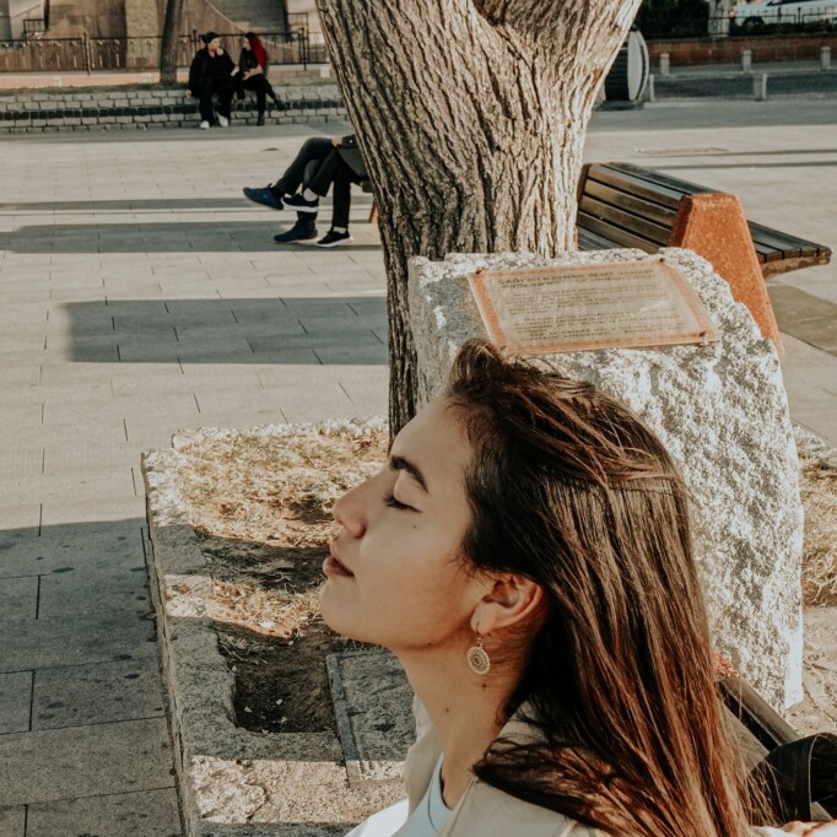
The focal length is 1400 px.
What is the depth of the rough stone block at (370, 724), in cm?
380.7
